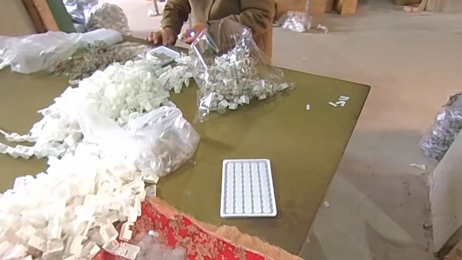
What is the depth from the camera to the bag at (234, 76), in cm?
74.2
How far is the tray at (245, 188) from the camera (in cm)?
50.3
